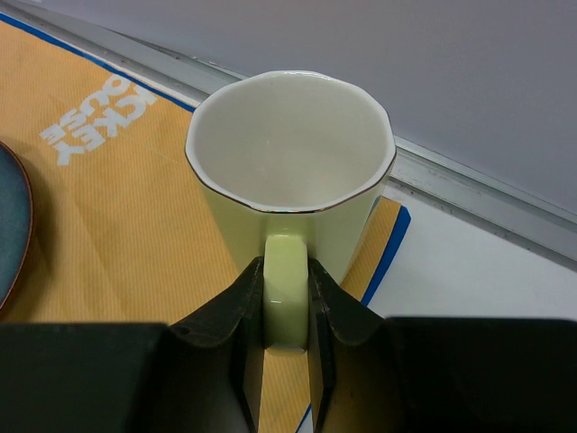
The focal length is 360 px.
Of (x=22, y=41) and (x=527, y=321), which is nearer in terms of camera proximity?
(x=527, y=321)

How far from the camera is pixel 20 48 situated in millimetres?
334

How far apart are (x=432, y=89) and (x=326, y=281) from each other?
0.566 ft

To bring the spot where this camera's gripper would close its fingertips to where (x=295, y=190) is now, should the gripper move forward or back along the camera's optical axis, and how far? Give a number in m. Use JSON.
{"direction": "forward", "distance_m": 0.050}

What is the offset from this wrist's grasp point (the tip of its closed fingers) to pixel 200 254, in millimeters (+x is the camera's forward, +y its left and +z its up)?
(91, 57, -6)

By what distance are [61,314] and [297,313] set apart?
0.187 metres

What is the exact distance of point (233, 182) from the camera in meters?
0.172

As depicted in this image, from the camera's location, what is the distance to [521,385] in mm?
30

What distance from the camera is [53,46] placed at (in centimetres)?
33.4

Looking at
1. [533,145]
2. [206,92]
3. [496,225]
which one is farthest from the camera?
[206,92]

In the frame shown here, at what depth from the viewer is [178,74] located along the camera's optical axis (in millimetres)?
314

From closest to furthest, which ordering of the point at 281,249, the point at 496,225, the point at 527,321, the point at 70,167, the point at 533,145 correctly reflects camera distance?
1. the point at 527,321
2. the point at 281,249
3. the point at 533,145
4. the point at 496,225
5. the point at 70,167

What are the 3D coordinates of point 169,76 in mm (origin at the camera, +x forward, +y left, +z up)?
(314, 103, 124)

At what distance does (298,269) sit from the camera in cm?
12.1

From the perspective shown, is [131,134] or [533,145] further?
[131,134]

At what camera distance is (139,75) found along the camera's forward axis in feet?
1.039

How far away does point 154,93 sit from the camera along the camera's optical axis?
11.89 inches

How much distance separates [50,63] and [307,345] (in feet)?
1.172

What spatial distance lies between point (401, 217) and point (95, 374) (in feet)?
0.770

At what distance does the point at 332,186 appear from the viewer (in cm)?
19.1

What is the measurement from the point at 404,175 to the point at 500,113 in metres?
0.073

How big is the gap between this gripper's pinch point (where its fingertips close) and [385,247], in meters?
0.111

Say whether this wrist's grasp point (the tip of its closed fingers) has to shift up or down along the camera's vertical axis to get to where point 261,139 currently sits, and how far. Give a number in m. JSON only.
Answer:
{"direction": "up", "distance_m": 0.058}

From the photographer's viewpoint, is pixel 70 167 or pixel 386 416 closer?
pixel 386 416

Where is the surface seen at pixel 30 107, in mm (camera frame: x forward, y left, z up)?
(302, 219, 92)

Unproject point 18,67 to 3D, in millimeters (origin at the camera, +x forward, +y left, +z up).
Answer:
(324, 246, 136)

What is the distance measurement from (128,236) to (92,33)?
9.06 inches
